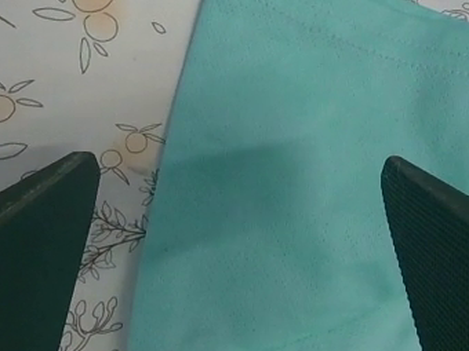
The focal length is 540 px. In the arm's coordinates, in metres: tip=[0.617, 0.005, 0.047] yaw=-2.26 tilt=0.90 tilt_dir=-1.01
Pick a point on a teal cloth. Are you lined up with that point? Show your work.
Teal cloth: pixel (271, 315)
Spot straight below the gripper: (206, 155)
Gap right in the picture ≈ 0.024 m
Gap up in the picture ≈ -0.057 m
Picture right, in the arm's axes = (cos(yaw), sin(yaw)) = (cos(-2.26), sin(-2.26)) = (-0.636, -0.772)
Picture up, in the arm's axes = (-sin(yaw), cos(yaw)) = (0.772, -0.636)
Move = gap right · picture right + gap up · picture up = 0.024 · (-0.636, -0.772) + (-0.057) · (0.772, -0.636) = (-0.059, 0.018) m
Goal = tip + move = (0.617, 0.005) + (-0.059, 0.018) = (0.558, 0.023) m
Length of the move = √((-0.059)² + 0.018²) = 0.062 m
Lined up (within 0.02 m)? 0.062 ≥ 0.02, so no
